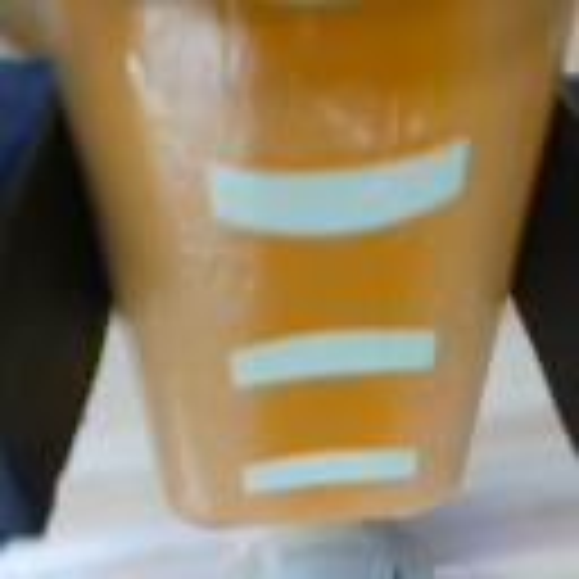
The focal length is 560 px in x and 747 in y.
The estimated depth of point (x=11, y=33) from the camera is 7.6 in.
